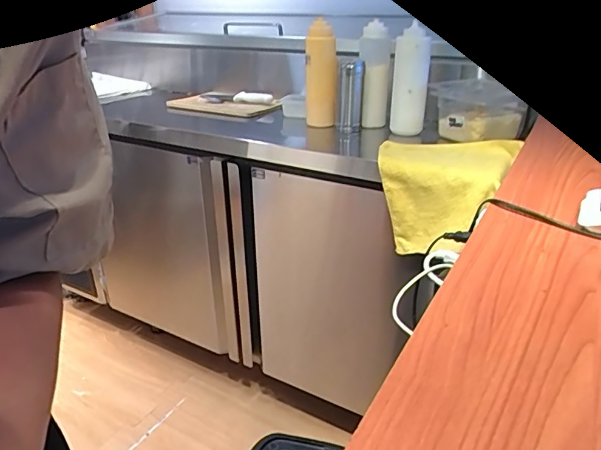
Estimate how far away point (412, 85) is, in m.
0.97
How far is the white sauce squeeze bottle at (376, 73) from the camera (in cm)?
105.7
